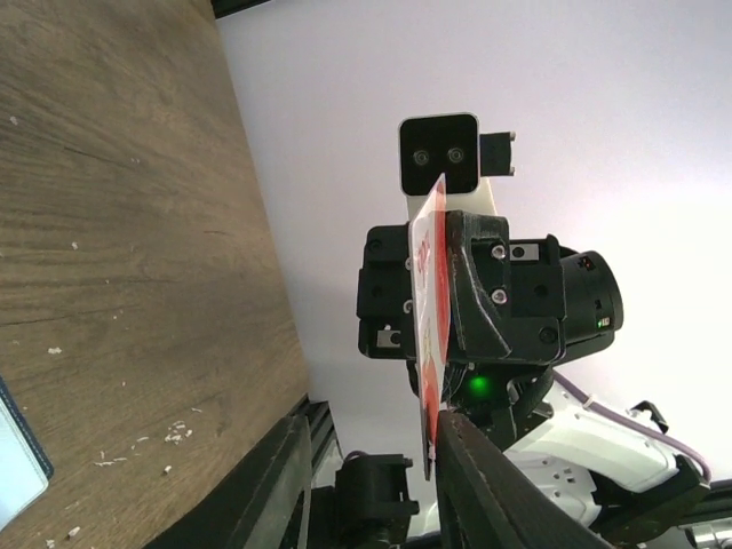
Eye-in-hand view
the spot at pixel (65, 158) compared to the spot at pixel (21, 272), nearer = spot at pixel (21, 272)
viewer distance to the spot at pixel (34, 295) (mm) = 269
camera proximity the spot at pixel (50, 310) vs the spot at pixel (546, 209) = spot at pixel (50, 310)
depth of the spot at pixel (308, 161) (mm) = 789
